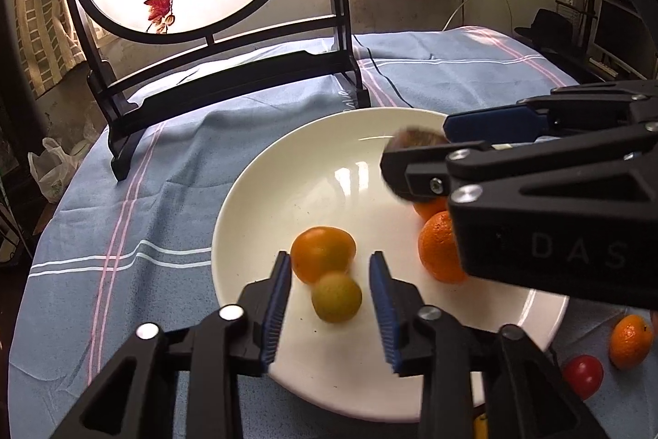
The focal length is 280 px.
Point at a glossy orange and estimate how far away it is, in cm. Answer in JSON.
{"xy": [322, 254], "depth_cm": 16.2}
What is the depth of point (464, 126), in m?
0.13
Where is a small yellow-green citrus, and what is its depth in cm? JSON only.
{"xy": [336, 297], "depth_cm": 14.1}
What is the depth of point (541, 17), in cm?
74.9
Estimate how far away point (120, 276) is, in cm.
19.6
